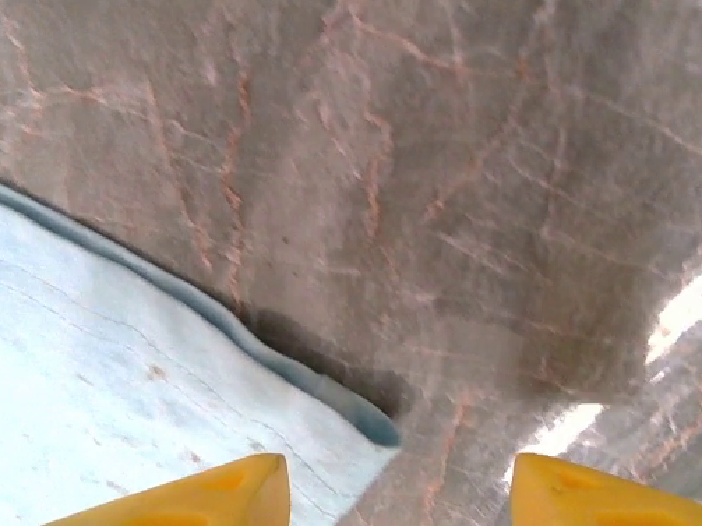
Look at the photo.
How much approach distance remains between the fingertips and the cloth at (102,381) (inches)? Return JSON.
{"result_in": 1.3}
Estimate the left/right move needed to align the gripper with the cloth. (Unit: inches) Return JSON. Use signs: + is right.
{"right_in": -2.7}
